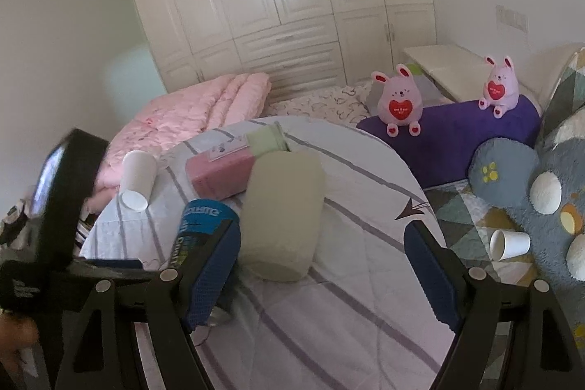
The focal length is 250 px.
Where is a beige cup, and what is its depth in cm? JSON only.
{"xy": [285, 213], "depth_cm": 19.6}
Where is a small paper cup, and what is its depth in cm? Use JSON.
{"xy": [509, 244], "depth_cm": 40.3}
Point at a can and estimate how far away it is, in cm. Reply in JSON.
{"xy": [194, 229], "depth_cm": 19.7}
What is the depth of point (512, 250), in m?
0.40
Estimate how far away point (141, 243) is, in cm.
27.2
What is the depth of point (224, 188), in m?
0.29
